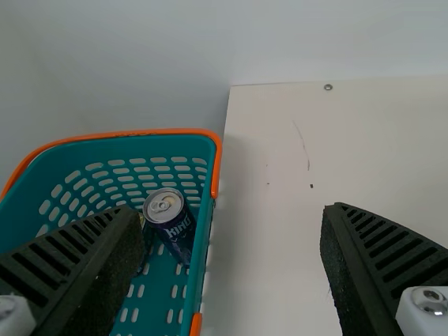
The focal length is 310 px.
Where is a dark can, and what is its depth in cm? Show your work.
Position in the image: (167, 213)
Edge pixels: (160, 237), (191, 213)
Size in the image = sqrt((191 - 160)**2 + (237 - 213)**2) = 39 px
True size ~ 5.2 cm
Distance from the camera = focal length * true size / size in the image = 310 * 5.2 / 39 = 41.3 cm
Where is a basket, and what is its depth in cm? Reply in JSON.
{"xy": [77, 177], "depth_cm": 47.9}
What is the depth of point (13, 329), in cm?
6.1
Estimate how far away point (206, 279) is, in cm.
35.0
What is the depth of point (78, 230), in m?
0.098
